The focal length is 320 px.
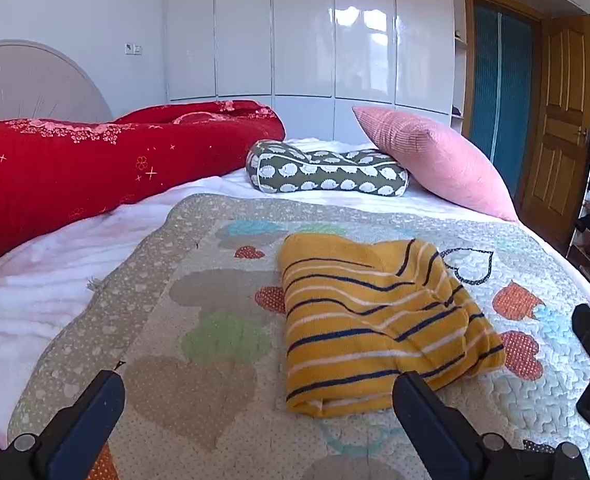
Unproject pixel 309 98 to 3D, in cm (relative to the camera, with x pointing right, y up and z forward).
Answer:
(12.0, 99.9, 210.6)

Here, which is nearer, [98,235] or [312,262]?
[312,262]

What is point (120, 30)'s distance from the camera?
1515 mm

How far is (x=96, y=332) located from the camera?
1.002 ft

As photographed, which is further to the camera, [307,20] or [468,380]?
[307,20]

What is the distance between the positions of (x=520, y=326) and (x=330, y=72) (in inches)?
81.46

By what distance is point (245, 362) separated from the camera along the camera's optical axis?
0.299m

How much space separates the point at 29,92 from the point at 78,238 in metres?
1.111

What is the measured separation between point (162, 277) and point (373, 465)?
1.184 ft

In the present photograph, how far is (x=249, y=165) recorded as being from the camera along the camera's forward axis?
0.779 m

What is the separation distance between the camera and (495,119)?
2608mm

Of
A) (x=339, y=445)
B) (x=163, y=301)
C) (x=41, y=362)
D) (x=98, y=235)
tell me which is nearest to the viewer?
(x=339, y=445)

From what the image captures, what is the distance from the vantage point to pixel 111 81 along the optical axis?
157.1 centimetres

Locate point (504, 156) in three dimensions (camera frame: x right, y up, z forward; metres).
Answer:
(2.184, 0.927, 2.739)

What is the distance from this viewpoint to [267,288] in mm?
422

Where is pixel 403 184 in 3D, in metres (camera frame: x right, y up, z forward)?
(0.290, 0.152, 0.811)

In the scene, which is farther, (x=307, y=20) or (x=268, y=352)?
(x=307, y=20)

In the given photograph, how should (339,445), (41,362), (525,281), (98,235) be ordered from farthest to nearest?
1. (98,235)
2. (525,281)
3. (41,362)
4. (339,445)

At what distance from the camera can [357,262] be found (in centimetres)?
37.9

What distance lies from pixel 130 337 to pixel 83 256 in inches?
10.24

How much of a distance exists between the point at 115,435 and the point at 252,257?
0.333 metres

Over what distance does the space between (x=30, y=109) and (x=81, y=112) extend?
363 mm

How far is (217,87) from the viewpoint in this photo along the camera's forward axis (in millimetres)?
2150
